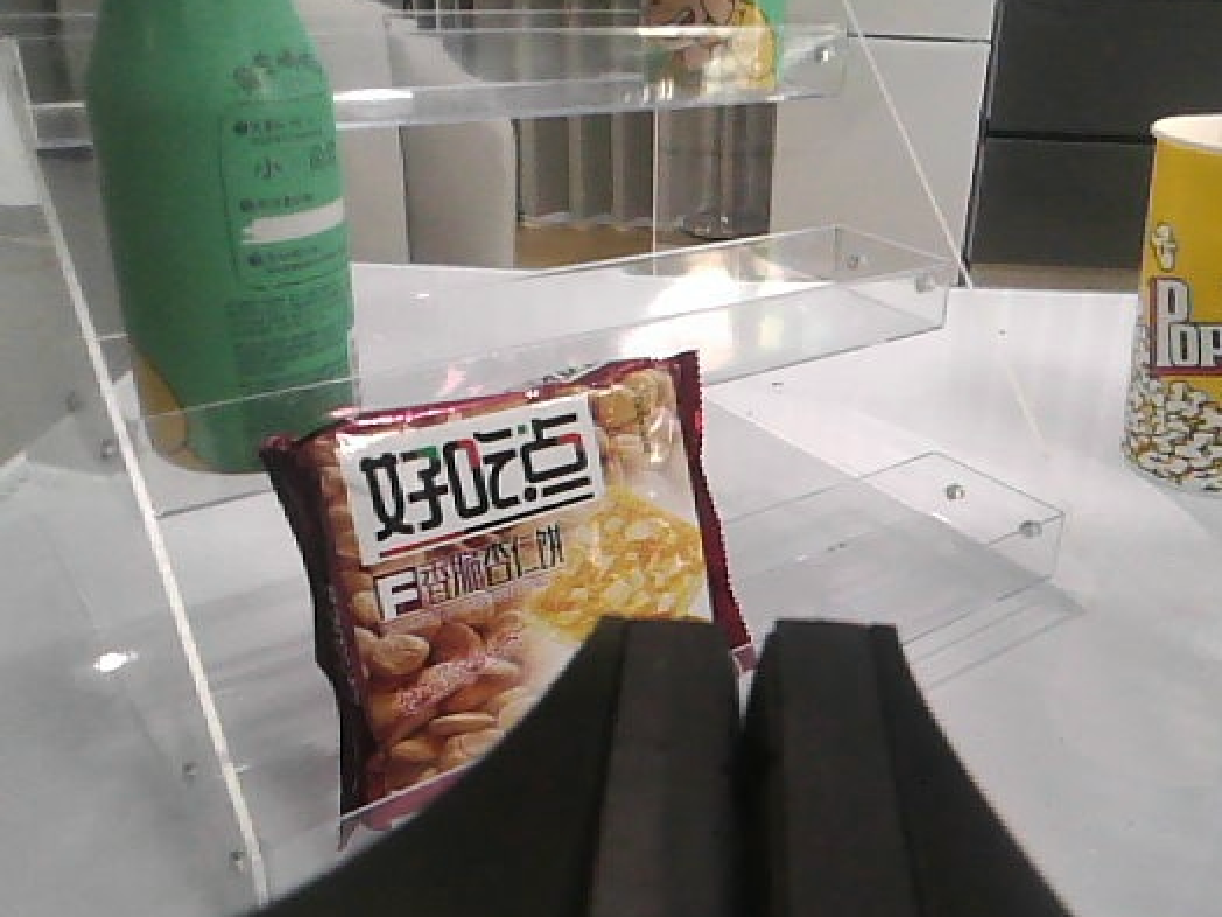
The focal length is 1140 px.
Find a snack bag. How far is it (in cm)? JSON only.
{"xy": [474, 528], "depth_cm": 34.0}
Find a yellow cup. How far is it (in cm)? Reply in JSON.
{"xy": [1216, 330], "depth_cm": 56.4}
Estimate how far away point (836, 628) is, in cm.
11.3
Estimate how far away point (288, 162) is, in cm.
32.5
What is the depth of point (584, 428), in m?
0.363
